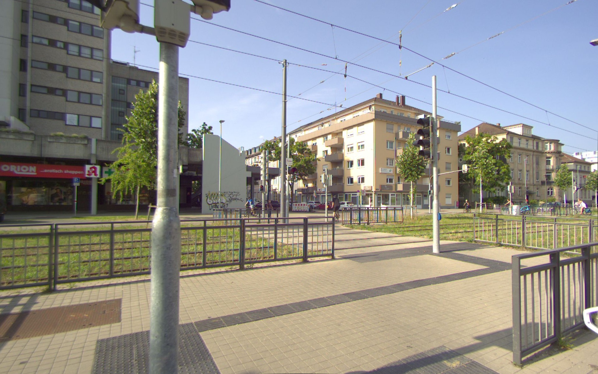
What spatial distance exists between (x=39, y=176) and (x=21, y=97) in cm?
1139

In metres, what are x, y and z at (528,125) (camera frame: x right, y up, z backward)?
(56.04, 15.14, -75.63)

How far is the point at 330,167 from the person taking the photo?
59.2 metres

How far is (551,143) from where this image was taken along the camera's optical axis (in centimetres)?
7798

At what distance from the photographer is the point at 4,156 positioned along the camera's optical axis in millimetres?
28231

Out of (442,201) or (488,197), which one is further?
(488,197)

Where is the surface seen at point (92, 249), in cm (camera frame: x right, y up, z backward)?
(-567, -157, -835)

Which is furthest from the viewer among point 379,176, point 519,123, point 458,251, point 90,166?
point 519,123

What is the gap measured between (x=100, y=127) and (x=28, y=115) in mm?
6983

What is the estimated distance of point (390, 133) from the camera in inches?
2014

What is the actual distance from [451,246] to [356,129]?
45788 millimetres

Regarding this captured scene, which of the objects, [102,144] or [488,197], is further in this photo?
[488,197]

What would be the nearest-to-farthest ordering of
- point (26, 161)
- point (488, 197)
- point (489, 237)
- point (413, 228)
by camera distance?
point (489, 237) < point (413, 228) < point (26, 161) < point (488, 197)

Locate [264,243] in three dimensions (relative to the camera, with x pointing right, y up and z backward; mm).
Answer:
(-1163, -1643, -9667)

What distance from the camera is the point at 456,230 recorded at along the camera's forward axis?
45.2 feet

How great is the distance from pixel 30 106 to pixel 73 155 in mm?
15553

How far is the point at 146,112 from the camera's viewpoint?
12.9 m

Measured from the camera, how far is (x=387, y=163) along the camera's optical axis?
50.9 m

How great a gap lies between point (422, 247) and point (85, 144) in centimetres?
2964

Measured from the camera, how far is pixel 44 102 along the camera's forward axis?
35.9 m

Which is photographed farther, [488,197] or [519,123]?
[519,123]

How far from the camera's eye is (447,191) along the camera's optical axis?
2222 inches

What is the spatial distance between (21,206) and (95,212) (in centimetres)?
846
